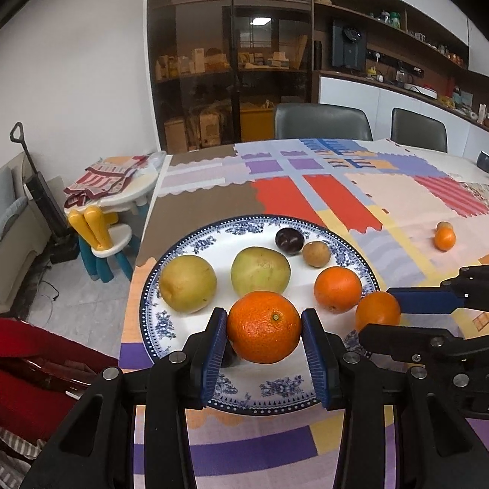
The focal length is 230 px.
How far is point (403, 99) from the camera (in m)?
0.986
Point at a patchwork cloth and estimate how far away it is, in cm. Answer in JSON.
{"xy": [107, 177], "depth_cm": 101.5}
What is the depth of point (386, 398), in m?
0.061
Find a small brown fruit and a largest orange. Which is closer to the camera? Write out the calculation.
Small brown fruit: at (315, 252), depth ≈ 21.9 cm
Largest orange: at (263, 321), depth ≈ 10.3 cm
Compare the depths: 10.3 < 21.9
Answer: largest orange
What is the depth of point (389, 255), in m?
0.247
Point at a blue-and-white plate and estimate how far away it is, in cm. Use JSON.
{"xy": [280, 388], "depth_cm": 13.8}
